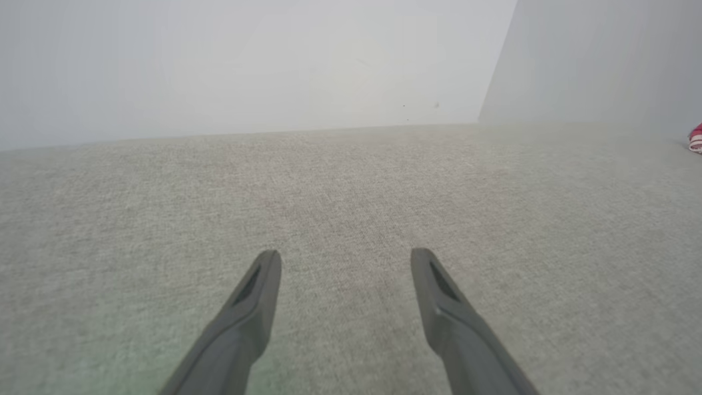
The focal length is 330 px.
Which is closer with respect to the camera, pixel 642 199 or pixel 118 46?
pixel 642 199

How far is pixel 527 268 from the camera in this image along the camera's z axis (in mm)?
146

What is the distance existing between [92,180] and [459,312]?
0.206 m

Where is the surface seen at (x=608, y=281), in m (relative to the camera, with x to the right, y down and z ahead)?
(0.120, 0.039, 0.145)

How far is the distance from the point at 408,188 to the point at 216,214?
108 mm

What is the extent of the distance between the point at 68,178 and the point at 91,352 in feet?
0.437

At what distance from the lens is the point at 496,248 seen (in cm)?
15.5

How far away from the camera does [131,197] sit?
167mm

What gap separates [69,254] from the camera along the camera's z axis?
12.9cm

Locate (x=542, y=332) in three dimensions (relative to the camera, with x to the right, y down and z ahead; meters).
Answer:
(0.073, 0.052, 0.118)

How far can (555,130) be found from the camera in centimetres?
33.9

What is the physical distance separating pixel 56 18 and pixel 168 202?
13.59 inches

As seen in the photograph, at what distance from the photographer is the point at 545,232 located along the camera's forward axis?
0.170m

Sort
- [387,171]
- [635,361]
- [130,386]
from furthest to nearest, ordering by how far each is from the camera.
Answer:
[387,171]
[635,361]
[130,386]

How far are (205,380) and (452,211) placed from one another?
0.148 metres

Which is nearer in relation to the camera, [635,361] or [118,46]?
[635,361]

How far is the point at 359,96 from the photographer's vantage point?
1.728 ft

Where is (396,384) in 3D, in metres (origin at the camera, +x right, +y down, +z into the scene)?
(0.014, 0.059, 0.097)

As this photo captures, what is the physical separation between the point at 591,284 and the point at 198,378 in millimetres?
162

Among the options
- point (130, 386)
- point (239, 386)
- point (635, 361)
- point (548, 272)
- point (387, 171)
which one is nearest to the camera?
point (239, 386)

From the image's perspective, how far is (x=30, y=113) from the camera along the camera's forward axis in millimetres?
380

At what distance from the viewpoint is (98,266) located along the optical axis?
12.5cm

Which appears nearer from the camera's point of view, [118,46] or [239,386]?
[239,386]
